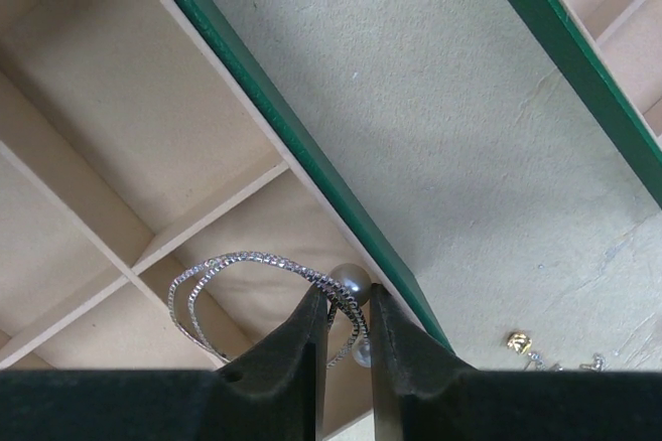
Query: In a Cartesian frame with y pointing up over the image, would subtracting the y of the pearl bead at (350,274) from the y of the tiny gold stud at (519,342) give a positive or negative number? Format: JSON
Result: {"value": "negative"}
Query: Is the pearl bead at (350,274)'s center x pixel coordinate less than the tiny gold stud at (519,342)'s? Format: JSON
Result: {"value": "yes"}
Query: If a pointer landed on the pearl bead at (350,274) when it was meant for the tiny gold stud at (519,342), which direction would correct it, right or left? Format: JSON
Result: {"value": "right"}
